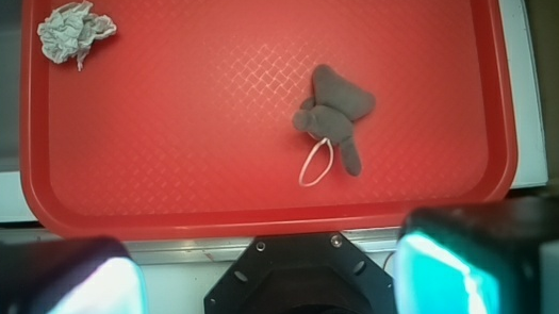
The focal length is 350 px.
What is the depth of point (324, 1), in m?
0.31
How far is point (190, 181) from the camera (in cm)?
29.6
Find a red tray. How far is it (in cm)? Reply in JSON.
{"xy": [260, 196], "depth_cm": 29.5}
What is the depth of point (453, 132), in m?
0.30
